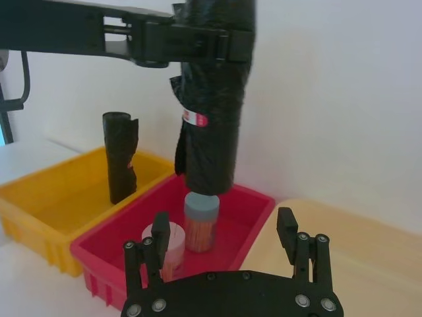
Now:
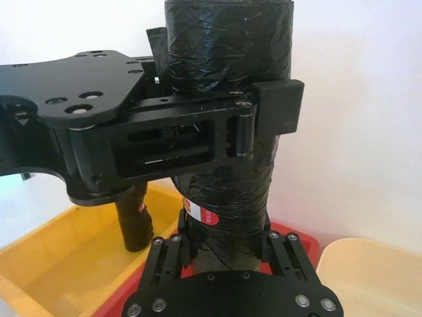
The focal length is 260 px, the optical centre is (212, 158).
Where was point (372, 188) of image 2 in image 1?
[315, 153]
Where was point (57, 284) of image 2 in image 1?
[48, 223]
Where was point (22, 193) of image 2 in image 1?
[10, 154]
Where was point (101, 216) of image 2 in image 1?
[89, 173]
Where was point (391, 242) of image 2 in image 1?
[327, 198]
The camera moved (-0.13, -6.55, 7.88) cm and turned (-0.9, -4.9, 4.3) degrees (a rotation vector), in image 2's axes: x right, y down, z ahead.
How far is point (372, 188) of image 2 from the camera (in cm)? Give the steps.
In image 1: (315, 153)
Lens distortion: small
Corrected for the turn = (315, 153) rotated by (0.9, 4.9, -4.3) degrees = (341, 140)
Shift in y = 140 - 188 = -48 px
Pixels from centre = 140 - 158 = -18 px
Depth = (focal length * move down - pixels from centre * move ahead) / shift = (260 * (-6.55) - (-18) * 7.88) / (-48) = (-1703 - (-141.84)) / (-48) = -1561.16 / (-48) = 32.5 cm
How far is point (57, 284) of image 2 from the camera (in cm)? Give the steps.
In image 1: (48, 223)
Lens distortion: small
Corrected for the turn = (48, 223) rotated by (0.9, 4.9, -4.3) degrees = (83, 226)
Shift in y = 226 - 284 = -58 px
Pixels from centre = 226 - 158 = 68 px
Depth = (focal length * move down - pixels from centre * move ahead) / shift = (260 * (-6.55) - 68 * 7.88) / (-58) = (-1703 - 535.84) / (-58) = -2238.84 / (-58) = 38.6 cm
